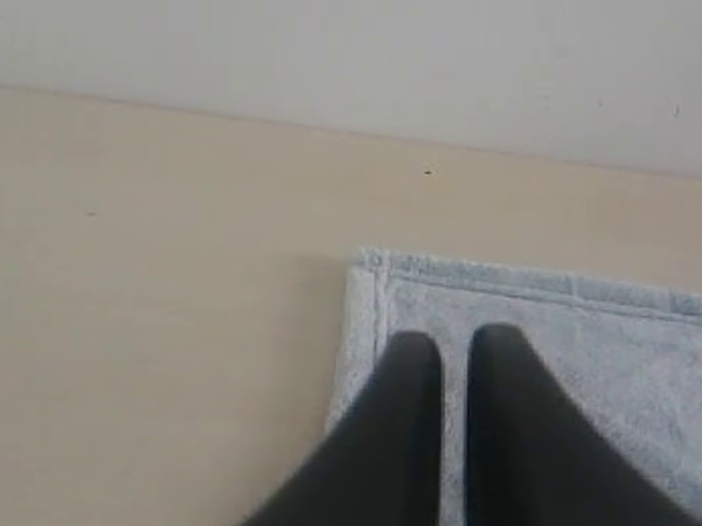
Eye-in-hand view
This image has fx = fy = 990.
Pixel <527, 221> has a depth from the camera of 59.5 centimeters.
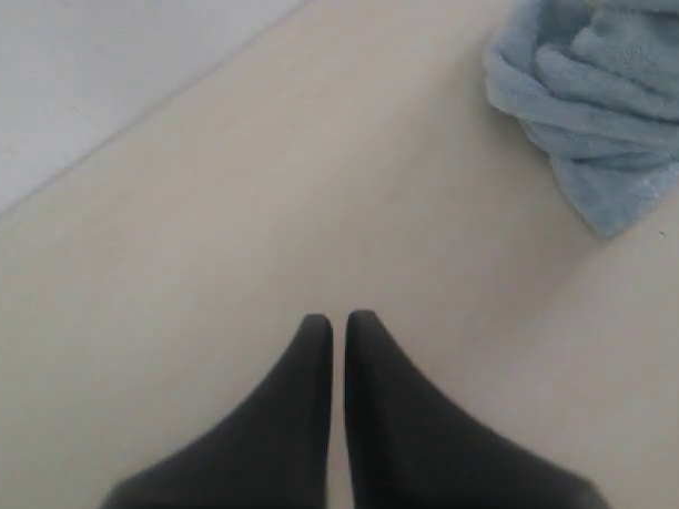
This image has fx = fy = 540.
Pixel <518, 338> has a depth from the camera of 35.1 centimeters.
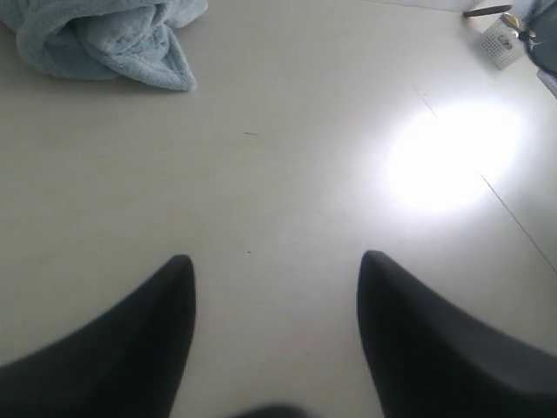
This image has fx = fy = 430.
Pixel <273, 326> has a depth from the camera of 35.1 centimeters.
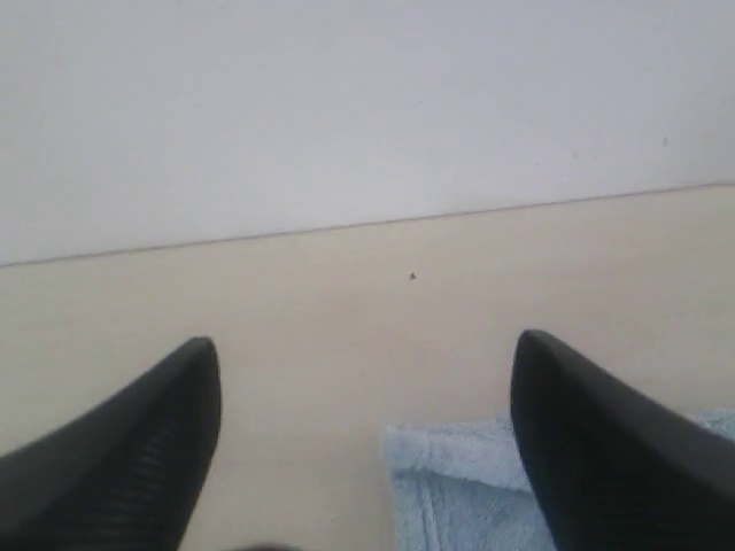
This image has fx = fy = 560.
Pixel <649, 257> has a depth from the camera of 36.1 centimeters.
